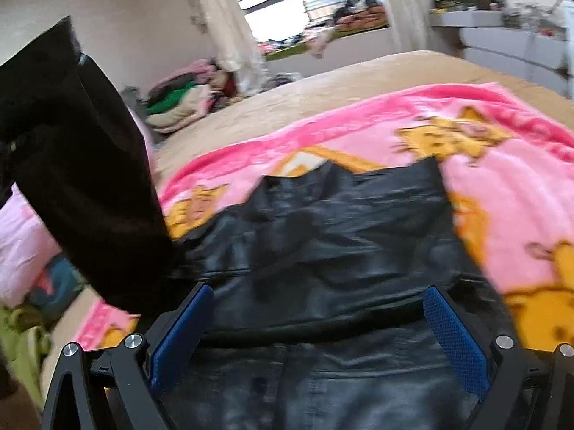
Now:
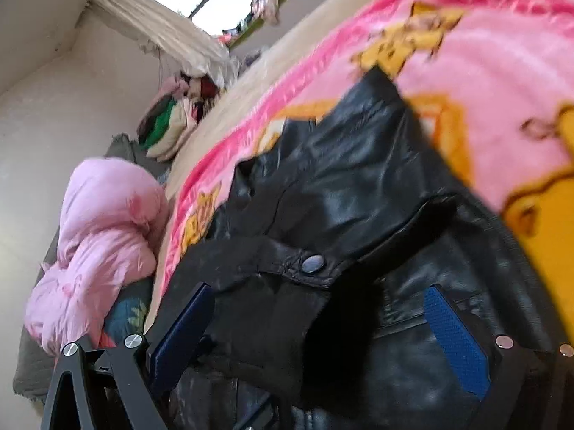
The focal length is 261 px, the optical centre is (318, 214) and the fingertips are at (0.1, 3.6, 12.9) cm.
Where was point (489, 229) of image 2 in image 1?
[497, 308]
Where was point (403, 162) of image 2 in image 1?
[443, 243]
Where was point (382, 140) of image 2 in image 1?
[429, 220]
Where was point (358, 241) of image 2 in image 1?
[389, 291]
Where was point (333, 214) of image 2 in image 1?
[372, 264]
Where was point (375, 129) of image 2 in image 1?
[424, 209]
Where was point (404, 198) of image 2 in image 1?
[440, 271]
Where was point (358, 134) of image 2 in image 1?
[409, 207]
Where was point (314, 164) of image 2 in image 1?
[362, 216]
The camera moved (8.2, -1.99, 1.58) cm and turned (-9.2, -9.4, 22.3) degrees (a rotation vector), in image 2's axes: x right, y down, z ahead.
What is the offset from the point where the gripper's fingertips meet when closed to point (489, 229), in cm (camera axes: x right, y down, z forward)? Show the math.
Match in image 1: (497, 308)
Lens distortion: too large to triangulate
Estimated depth ≈ 12.6 cm
Right of the camera ≈ 9.8 cm
Down from the camera ≈ 0.8 cm
From the fingertips = (right, down, depth) - fingertips = (9.8, 0.8, 12.6) - (0.1, 3.6, 12.9) = (9.7, -2.8, -0.3) cm
If I closed now, would that point be between the fingertips? no
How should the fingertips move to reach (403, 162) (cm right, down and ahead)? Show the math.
Match in image 1: (443, 243)
Lens distortion: too large to triangulate
Estimated depth ≈ 18.8 cm
Right of the camera ≈ 6.4 cm
Down from the camera ≈ -4.0 cm
From the fingertips = (right, down, depth) - fingertips = (6.4, -4.0, 18.8) - (0.1, 3.6, 12.9) = (6.3, -7.6, 5.9) cm
If I closed now, would that point be between the fingertips? no
